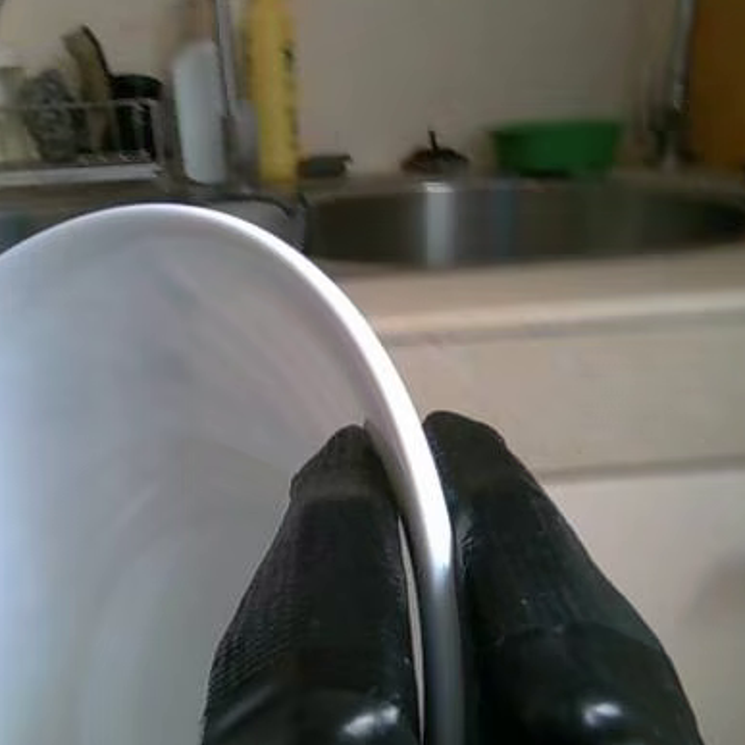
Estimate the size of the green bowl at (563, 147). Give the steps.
Real span: about 12.3 cm
Opposite edges: (496, 149), (617, 146)
Span in pixels = sqrt((617 - 496)^2 + (149 - 146)^2) = 121 px
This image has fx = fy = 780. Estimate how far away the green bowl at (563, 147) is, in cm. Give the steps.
Depth = focal length * real span / span in pixels = 780 * 12.3 / 121 = 79.3 cm
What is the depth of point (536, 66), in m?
0.864
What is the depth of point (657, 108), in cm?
80.6
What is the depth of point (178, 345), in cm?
13.5
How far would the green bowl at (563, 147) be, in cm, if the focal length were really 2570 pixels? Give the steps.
Depth = focal length * real span / span in pixels = 2570 * 12.3 / 121 = 261.2 cm
